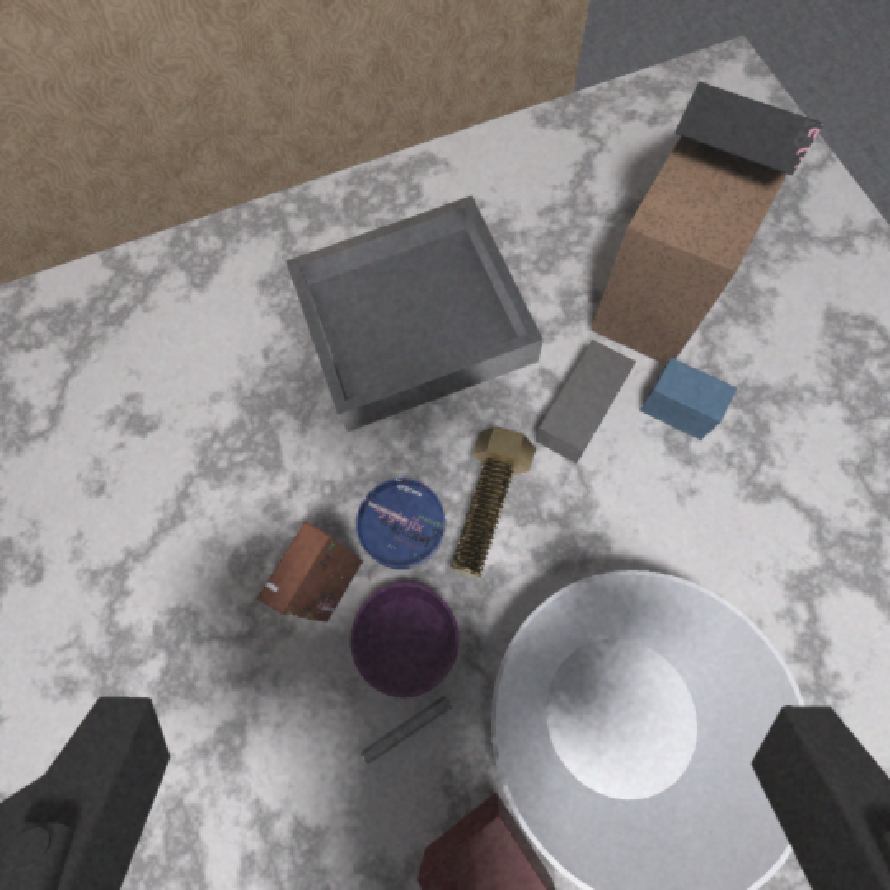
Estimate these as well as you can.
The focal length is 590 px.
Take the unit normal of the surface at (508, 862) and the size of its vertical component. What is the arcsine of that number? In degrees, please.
90°.
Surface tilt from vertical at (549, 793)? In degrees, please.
29°.
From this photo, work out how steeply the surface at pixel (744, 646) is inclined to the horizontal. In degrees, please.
63°.
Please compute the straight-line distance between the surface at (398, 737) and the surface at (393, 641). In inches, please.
2 in.
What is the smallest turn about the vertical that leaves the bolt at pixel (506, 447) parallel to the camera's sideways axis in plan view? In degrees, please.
72°.
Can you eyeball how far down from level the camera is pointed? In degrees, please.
71°.
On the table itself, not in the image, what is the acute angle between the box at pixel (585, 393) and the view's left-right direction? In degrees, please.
58°.
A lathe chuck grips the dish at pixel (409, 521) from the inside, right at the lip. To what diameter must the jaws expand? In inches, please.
2 in.
